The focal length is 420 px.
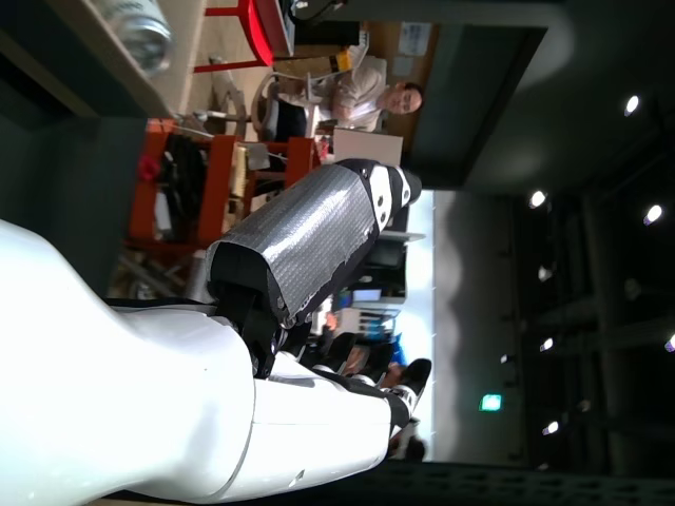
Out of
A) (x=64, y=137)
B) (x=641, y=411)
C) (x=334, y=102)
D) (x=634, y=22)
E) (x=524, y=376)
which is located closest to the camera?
(x=64, y=137)

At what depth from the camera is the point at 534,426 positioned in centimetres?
524.3

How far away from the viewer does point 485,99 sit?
473.5 cm

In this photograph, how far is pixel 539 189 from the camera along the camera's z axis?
18.922 feet

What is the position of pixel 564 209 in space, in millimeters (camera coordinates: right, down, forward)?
(3104, -645, 5717)

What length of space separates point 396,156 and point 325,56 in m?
2.16

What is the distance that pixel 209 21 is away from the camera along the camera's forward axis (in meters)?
2.29

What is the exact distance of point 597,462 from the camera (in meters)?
4.65

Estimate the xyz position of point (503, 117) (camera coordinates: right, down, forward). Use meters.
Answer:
(1.818, -1.549, 4.615)

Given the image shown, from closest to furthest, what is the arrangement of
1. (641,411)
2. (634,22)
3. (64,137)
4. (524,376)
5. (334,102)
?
(64,137), (334,102), (634,22), (641,411), (524,376)

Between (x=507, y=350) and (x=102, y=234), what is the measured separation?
18.806 feet

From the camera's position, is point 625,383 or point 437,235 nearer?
point 625,383

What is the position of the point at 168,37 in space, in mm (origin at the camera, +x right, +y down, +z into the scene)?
(-132, -166, 312)

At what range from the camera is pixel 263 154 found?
159.3 cm

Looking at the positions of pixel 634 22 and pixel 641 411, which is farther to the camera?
pixel 641 411

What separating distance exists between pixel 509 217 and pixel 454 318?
1651mm

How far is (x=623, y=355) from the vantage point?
443.6 centimetres

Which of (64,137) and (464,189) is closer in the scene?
(64,137)

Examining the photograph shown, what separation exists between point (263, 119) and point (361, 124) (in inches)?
23.34

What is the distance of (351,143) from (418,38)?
9.321 ft

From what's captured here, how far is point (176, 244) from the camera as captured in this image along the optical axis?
4.931 feet

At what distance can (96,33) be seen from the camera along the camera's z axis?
27.5cm

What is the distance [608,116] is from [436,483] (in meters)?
5.23
